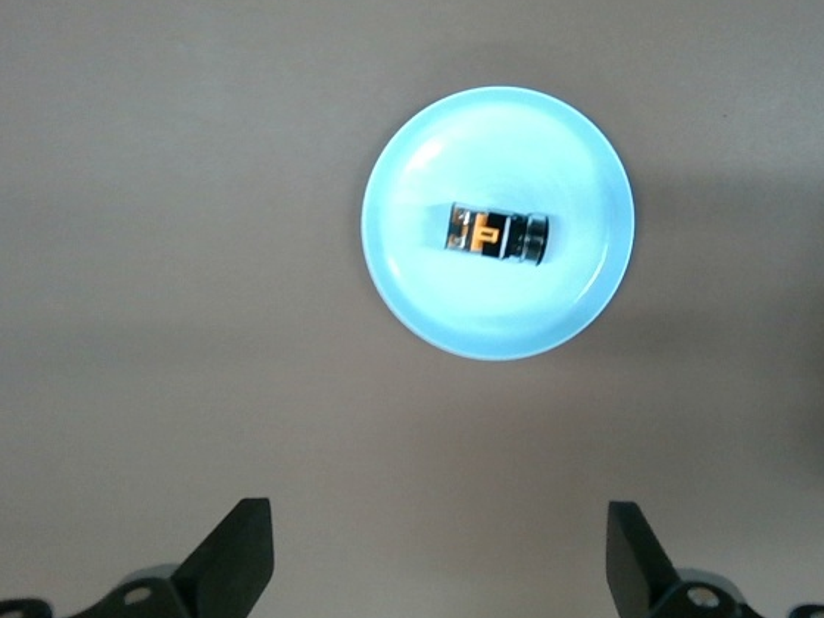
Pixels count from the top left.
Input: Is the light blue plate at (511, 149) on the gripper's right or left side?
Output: right
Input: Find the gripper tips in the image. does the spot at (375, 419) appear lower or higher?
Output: Higher
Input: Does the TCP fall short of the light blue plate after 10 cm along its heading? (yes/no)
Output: Yes
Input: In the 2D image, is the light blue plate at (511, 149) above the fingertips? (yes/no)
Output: Yes
